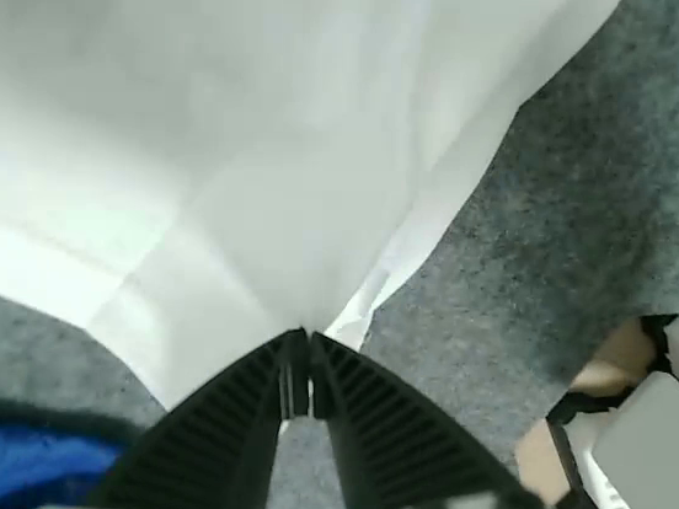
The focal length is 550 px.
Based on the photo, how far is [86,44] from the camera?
0.425ft

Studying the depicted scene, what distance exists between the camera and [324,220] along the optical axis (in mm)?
156

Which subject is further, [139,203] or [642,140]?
[642,140]

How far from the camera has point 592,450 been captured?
0.670ft

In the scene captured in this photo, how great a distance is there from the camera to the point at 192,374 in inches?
6.85

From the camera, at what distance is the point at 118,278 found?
6.35 inches

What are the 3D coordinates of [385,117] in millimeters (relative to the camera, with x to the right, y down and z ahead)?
(12, -37, 149)

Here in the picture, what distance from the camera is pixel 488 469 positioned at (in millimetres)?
87

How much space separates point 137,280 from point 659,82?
16.6cm

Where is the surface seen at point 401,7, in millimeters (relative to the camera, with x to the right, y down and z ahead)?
(16, -63, 141)

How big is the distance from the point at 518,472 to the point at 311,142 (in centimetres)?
17.7

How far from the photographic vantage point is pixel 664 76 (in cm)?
16.6

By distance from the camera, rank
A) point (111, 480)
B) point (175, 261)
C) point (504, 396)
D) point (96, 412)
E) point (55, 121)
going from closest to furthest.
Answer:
point (111, 480) → point (55, 121) → point (175, 261) → point (96, 412) → point (504, 396)

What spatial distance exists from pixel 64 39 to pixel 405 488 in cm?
12.0

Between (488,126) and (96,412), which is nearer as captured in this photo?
(488,126)

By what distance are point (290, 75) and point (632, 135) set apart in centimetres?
10.9

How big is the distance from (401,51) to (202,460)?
11.1 cm

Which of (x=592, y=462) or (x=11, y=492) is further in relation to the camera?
(x=592, y=462)

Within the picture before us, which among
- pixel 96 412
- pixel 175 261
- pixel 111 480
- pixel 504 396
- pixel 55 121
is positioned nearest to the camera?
pixel 111 480

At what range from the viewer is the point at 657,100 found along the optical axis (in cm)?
16.9

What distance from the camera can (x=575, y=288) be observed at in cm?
19.9

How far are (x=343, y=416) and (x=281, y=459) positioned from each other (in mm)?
123

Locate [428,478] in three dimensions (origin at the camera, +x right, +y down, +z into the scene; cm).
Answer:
(1.4, 3.4, 8.6)
